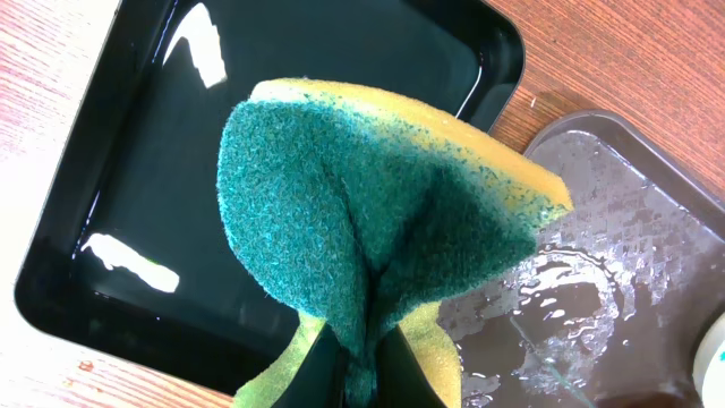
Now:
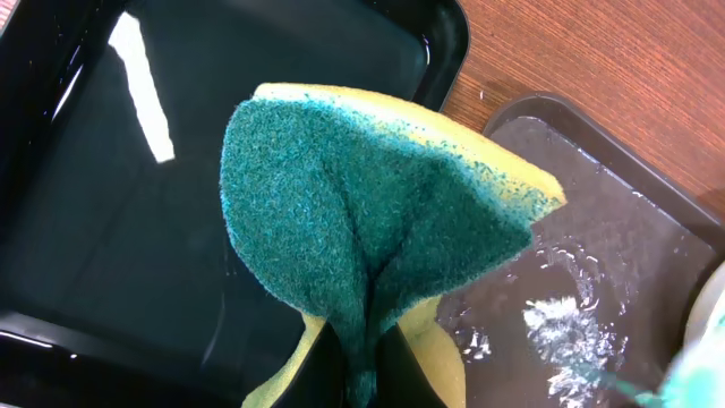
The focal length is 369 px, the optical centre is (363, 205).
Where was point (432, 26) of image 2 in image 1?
[487, 42]
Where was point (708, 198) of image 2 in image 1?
out of view
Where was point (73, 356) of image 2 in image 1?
[157, 318]
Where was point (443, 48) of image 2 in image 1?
[496, 67]
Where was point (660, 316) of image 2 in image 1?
[680, 325]
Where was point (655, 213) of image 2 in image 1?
[699, 230]
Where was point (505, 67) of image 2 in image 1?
[563, 76]
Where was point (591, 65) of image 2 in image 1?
[663, 73]
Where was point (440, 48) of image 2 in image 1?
[493, 65]
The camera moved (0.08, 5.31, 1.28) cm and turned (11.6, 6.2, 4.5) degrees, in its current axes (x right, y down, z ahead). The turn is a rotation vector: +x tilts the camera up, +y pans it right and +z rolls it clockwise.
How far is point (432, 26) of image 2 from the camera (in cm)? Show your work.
Match in image 1: (487, 42)
Lens distortion: small
Without the rotation = (487, 42) rotated by (-11.6, -6.2, -4.5) degrees = (428, 121)
Parallax in y = 121 − 26 = 95 px
Pixels from centre = 121 − 205 = -84 px
Depth = (focal length × move down − pixels from centre × move ahead) ÷ parallax = (369 × 5.31 − (-84) × 1.28) ÷ 95 = (1959.39 − (-107.52)) ÷ 95 = 2066.91 ÷ 95 = 21.8 cm
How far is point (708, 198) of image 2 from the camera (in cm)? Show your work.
Match in image 1: out of view, so can't triangulate
Depth ≈ 30.6 cm
